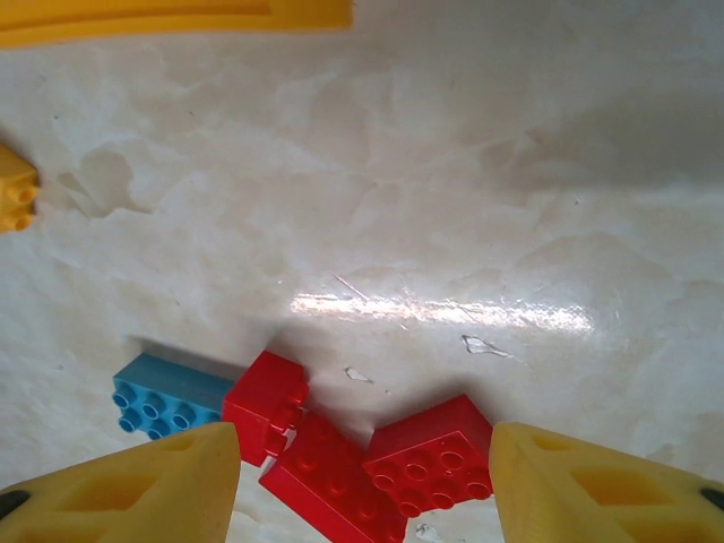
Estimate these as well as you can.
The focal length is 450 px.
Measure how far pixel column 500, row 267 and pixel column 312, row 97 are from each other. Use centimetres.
8.0

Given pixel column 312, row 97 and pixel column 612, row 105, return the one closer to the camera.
pixel column 612, row 105

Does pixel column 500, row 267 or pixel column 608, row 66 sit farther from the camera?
pixel column 500, row 267

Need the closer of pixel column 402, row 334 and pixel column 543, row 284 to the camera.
pixel column 543, row 284

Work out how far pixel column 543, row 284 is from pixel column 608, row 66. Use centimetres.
6.4

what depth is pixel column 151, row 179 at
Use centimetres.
17.0

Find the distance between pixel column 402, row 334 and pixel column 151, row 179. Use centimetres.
11.3

